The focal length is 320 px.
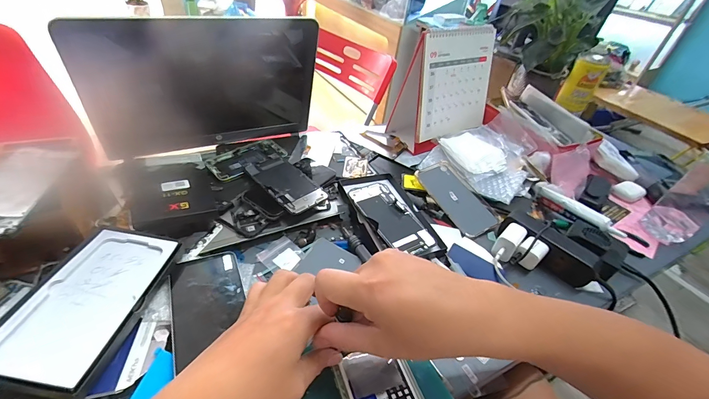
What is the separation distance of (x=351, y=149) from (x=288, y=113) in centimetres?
16.6

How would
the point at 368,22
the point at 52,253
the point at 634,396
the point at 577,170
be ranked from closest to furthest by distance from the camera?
the point at 634,396 < the point at 52,253 < the point at 577,170 < the point at 368,22

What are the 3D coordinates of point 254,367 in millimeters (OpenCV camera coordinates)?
(-76, 126, 240)

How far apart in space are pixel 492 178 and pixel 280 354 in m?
0.483

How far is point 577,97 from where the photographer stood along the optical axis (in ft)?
2.427

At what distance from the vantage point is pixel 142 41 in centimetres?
66.5

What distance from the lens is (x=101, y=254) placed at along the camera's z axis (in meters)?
0.356

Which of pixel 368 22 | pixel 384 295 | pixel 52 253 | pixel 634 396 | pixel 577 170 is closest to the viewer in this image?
pixel 384 295

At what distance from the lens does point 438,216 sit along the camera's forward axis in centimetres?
54.2

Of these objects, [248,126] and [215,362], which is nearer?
[215,362]

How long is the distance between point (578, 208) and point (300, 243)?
457 mm

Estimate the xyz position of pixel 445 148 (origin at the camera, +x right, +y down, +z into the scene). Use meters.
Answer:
(0.177, -0.100, 0.646)

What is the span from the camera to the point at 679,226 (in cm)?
57.6

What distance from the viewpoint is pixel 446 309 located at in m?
0.235

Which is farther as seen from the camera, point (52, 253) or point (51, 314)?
point (52, 253)

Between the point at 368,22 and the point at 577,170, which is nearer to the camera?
the point at 577,170

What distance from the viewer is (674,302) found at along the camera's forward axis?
1.380 m

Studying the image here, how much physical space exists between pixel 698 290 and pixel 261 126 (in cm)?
195.8

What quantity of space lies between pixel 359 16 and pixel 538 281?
8.044 ft

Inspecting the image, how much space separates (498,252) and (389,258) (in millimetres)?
291

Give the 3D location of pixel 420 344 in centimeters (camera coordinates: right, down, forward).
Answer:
(4.8, 10.6, 23.9)

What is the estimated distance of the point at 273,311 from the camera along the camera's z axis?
10.85 inches

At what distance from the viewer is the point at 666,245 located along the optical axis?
22.40 inches
